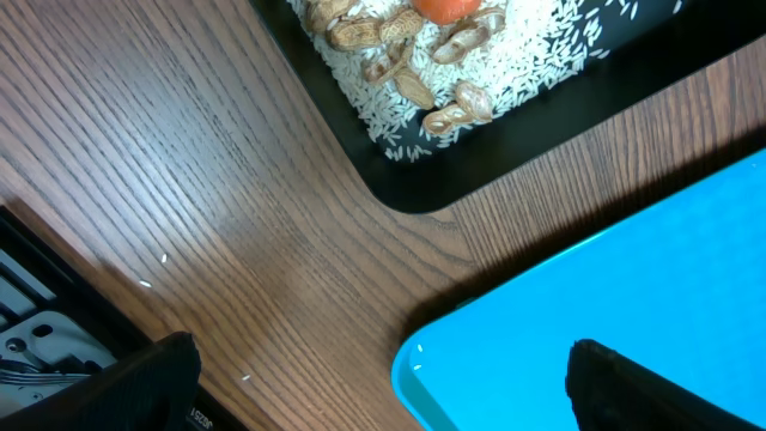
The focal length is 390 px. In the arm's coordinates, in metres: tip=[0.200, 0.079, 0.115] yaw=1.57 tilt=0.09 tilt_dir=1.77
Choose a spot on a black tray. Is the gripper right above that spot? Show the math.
Black tray: at (668, 47)
Going straight down, the gripper lands at: (362, 182)
Gap right in the picture ~ 0.135 m
Gap up in the picture ~ 0.067 m
Picture right, in the arm's axes = (cos(yaw), sin(yaw)) = (cos(1.57), sin(1.57)) = (0.001, 1.000)
Picture up, in the arm's axes = (-sin(yaw), cos(yaw)) = (-1.000, 0.001)
Move = gap right * picture right + gap up * picture up = 0.135 * (0.001, 1.000) + 0.067 * (-1.000, 0.001) = (-0.067, 0.135) m
Target = tip + move = (0.200, 0.079) + (-0.067, 0.135) = (0.133, 0.214) m
Distance to move = sqrt((-0.067)**2 + 0.135**2) = 0.151 m
Lined up (within 0.02 m)? 0.151 >= 0.02, so no
